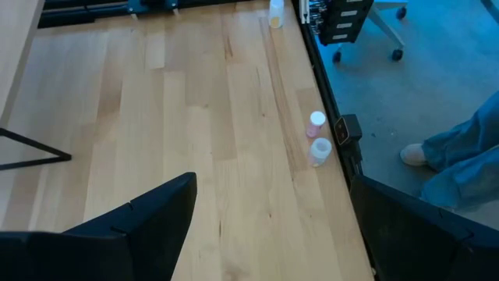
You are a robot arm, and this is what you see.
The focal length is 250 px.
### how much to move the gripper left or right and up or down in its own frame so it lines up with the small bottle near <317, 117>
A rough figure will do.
In the gripper's own frame, pointing the fingers straight at the small bottle near <317, 117> calls for a shift of 104 mm right and 54 mm down.

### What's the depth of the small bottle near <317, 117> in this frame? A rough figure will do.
The small bottle near <317, 117> sits about 443 mm away.

